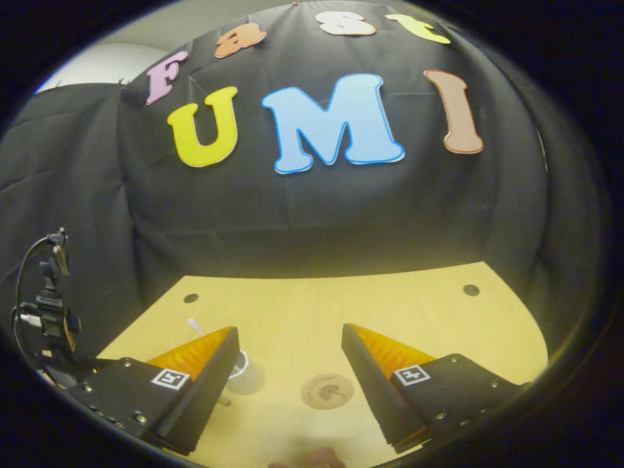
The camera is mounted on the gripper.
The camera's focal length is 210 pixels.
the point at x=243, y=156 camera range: 60.1 cm
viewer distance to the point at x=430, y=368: 6.8 cm
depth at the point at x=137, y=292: 74.2 cm
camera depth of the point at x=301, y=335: 41.5 cm
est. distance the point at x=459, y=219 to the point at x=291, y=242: 52.1 cm
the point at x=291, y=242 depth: 64.5 cm
